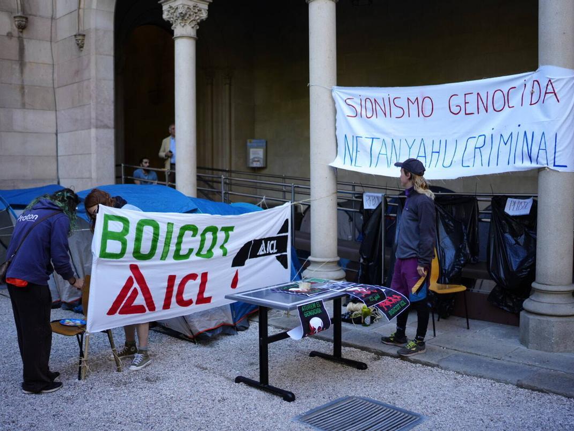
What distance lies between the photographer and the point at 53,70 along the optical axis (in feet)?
44.4

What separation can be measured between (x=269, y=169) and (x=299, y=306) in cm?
1235

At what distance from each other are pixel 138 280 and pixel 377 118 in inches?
141

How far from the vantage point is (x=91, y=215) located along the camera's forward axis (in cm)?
599

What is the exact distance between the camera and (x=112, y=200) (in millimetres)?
6210

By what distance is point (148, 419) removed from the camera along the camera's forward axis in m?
4.77

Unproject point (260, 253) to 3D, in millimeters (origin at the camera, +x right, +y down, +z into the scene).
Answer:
(-323, 471, 7449)

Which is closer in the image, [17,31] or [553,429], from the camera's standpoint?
[553,429]

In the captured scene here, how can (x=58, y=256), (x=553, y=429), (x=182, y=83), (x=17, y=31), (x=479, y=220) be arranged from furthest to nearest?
1. (x=17, y=31)
2. (x=182, y=83)
3. (x=479, y=220)
4. (x=58, y=256)
5. (x=553, y=429)

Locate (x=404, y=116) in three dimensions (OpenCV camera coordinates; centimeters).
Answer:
(143, -121, 741)

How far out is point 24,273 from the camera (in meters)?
5.20

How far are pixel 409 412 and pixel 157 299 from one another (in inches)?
110

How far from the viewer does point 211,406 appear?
16.5 ft

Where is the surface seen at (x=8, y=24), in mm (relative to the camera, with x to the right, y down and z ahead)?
(-5982, -4105, 12989)

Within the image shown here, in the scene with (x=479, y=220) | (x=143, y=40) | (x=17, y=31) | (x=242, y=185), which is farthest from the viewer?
(x=143, y=40)

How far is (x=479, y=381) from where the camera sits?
555 centimetres

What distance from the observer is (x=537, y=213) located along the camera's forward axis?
22.8 feet

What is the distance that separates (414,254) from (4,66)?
10.7m

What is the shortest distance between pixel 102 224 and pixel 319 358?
2596mm

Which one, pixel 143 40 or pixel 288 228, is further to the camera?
pixel 143 40

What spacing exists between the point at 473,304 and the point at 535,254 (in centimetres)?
107

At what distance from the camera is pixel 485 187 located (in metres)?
13.1

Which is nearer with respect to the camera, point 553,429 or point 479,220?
point 553,429
